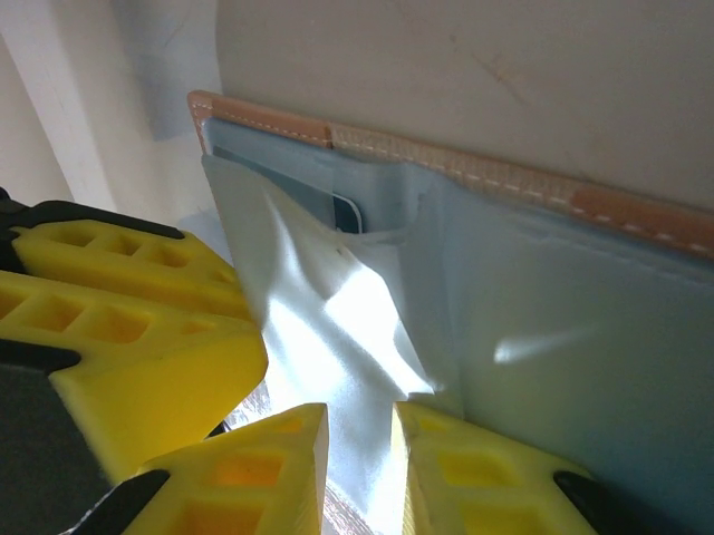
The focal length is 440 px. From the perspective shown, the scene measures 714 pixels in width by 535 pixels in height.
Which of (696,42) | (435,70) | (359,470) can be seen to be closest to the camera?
(696,42)

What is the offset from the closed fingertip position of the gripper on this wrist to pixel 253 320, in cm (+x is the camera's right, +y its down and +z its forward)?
(-2.7, -2.0, 1.9)

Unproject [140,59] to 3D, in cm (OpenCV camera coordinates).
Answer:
(-7.4, -7.2, 15.0)

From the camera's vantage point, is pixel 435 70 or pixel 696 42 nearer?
pixel 696 42

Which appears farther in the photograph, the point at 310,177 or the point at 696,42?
the point at 310,177

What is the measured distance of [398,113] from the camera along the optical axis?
0.07m

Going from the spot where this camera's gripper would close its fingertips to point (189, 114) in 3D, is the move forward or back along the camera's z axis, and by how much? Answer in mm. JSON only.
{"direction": "forward", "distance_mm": 40}

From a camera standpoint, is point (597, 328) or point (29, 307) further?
point (29, 307)

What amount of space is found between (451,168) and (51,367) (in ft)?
0.24

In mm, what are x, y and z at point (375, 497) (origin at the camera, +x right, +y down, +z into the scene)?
(5, 59, 112)

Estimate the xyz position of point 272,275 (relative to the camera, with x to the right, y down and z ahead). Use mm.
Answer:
(-18, 2, 98)

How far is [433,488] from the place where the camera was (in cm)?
5.9

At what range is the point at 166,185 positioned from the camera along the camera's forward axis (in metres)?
0.19

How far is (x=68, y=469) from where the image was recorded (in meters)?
0.08

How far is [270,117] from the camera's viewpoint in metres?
0.09

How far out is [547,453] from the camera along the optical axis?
6.8 cm

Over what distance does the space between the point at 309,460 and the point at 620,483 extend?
4.5 centimetres

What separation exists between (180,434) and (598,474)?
0.08 m

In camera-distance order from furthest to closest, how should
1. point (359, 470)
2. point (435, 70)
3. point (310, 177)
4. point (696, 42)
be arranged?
point (359, 470) → point (310, 177) → point (435, 70) → point (696, 42)

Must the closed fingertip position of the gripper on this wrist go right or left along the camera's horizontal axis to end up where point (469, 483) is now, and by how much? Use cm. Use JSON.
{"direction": "right", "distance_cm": 1.7}

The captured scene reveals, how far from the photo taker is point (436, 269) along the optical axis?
0.221 feet

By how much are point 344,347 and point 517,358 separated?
0.128ft

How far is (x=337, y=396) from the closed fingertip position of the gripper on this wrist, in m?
0.01

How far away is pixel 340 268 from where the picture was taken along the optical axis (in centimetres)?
8.2

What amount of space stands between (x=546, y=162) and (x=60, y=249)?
11.1 cm

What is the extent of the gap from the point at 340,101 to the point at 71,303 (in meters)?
0.07

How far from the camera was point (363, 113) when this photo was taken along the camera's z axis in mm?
73
